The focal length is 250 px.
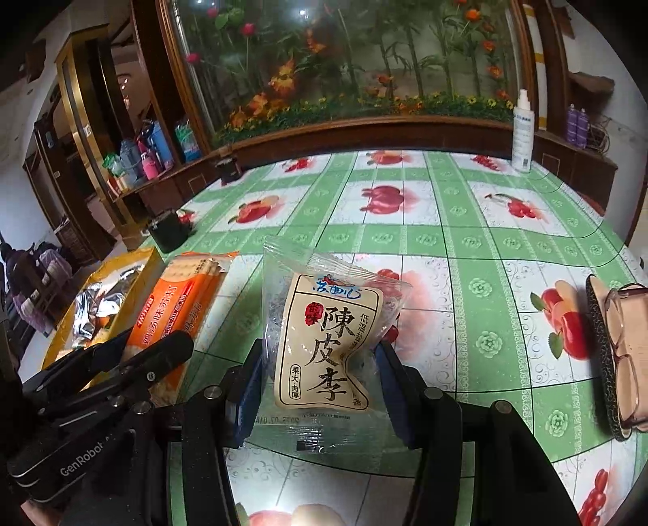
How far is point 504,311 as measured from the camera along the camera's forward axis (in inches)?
6.43

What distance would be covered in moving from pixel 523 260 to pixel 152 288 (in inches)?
17.22

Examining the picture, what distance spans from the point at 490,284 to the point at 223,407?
221mm

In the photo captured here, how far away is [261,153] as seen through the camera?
116.9cm

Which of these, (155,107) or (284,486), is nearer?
(284,486)

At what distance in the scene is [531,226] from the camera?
226 millimetres

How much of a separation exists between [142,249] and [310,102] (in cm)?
112.5

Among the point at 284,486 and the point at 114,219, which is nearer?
the point at 284,486

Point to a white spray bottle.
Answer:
[522, 129]

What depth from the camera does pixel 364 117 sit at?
0.993m

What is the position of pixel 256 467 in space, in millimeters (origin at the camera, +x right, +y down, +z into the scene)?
(-41, 121, 123)

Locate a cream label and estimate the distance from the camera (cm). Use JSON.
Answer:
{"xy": [324, 323], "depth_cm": 9.5}

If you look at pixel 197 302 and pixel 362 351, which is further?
pixel 197 302

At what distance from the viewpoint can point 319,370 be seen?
0.289ft

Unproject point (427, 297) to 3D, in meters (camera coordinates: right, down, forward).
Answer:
(0.090, 0.015, 0.194)

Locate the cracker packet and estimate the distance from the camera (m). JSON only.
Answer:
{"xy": [182, 295], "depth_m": 0.145}

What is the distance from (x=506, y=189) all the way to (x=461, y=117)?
88.0cm

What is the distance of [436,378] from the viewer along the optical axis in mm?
144

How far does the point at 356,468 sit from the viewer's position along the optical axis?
0.375 ft

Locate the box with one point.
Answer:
(137, 275)

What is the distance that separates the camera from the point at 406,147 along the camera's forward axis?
3.260 feet
